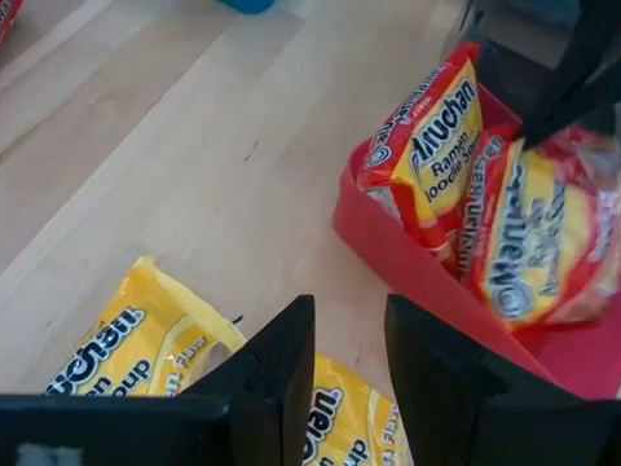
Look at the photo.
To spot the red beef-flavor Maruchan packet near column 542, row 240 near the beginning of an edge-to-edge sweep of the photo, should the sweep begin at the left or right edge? Right.
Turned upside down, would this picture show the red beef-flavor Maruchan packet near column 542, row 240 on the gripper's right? No.
